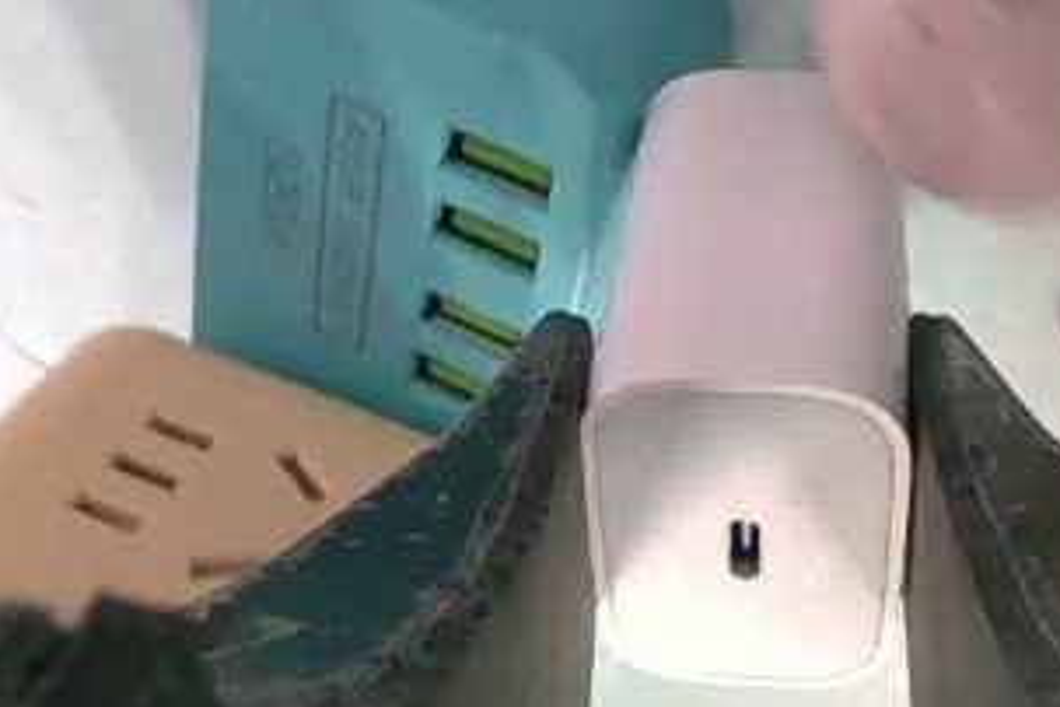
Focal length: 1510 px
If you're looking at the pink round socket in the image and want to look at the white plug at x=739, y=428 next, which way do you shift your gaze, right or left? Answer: left
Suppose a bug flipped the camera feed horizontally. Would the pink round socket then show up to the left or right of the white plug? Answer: left
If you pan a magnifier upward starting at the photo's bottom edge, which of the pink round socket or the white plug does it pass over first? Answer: the white plug
